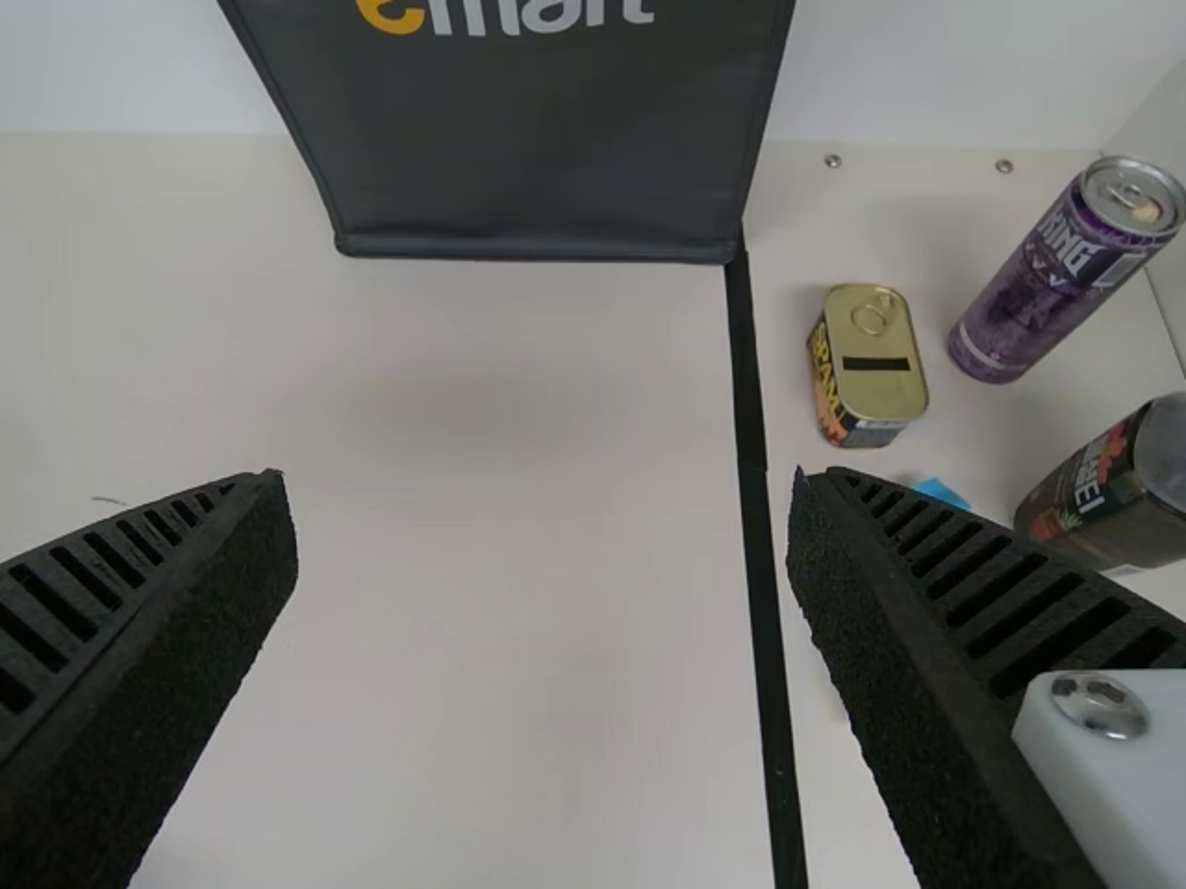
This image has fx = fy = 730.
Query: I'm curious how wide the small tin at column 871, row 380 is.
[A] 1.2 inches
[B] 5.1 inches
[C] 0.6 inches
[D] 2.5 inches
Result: D
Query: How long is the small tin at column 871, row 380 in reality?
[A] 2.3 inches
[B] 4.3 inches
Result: B
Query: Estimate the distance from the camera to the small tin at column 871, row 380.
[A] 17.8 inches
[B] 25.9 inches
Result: A
